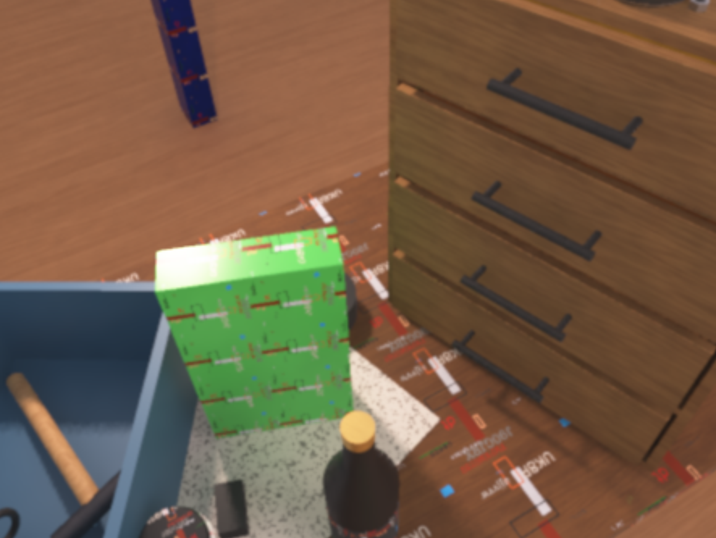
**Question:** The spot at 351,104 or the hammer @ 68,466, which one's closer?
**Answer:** hammer @ 68,466

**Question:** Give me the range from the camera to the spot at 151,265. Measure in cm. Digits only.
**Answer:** 110.5

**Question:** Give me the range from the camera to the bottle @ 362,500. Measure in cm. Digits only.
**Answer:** 64.0

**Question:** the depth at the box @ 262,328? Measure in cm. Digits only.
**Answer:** 73.4

